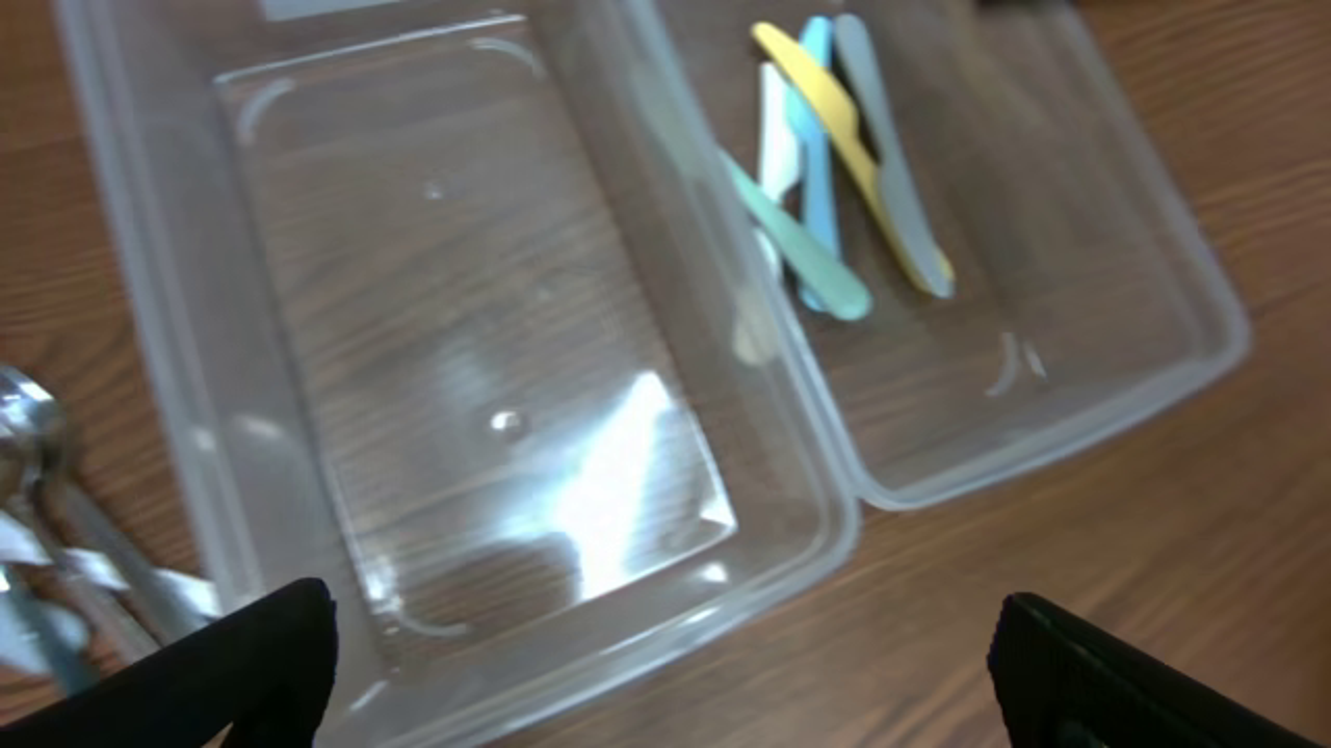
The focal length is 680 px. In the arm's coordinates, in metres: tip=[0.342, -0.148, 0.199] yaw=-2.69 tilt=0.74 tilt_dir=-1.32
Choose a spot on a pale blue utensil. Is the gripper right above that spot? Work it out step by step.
Pale blue utensil: pixel (816, 40)
Spot straight below the gripper: (581, 580)
Offset right in the picture ≈ 0.119 m
Offset up in the picture ≈ 0.290 m
Picture right, in the arm's axes = (cos(yaw), sin(yaw)) = (cos(-2.69), sin(-2.69)) = (-0.900, -0.436)
Picture up, in the arm's axes = (-sin(yaw), cos(yaw)) = (0.436, -0.900)
Move = offset right * picture right + offset up * picture up = 0.119 * (-0.900, -0.436) + 0.290 * (0.436, -0.900) = (0.019, -0.313) m
New position = tip + move = (0.342, -0.148) + (0.019, -0.313) = (0.361, -0.461) m
Distance to move = sqrt(0.019^2 + (-0.313)^2) = 0.314 m
Lined up (within 0.02 m)? 0.314 >= 0.02, so no
